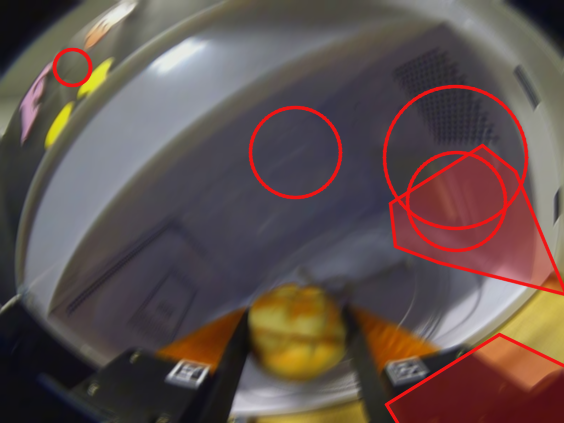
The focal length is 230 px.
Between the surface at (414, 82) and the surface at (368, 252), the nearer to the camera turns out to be the surface at (414, 82).
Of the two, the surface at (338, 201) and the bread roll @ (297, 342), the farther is the surface at (338, 201).
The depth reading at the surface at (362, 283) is 19.5cm.
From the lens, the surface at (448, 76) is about 7.0cm away.
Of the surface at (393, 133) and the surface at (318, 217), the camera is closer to the surface at (393, 133).
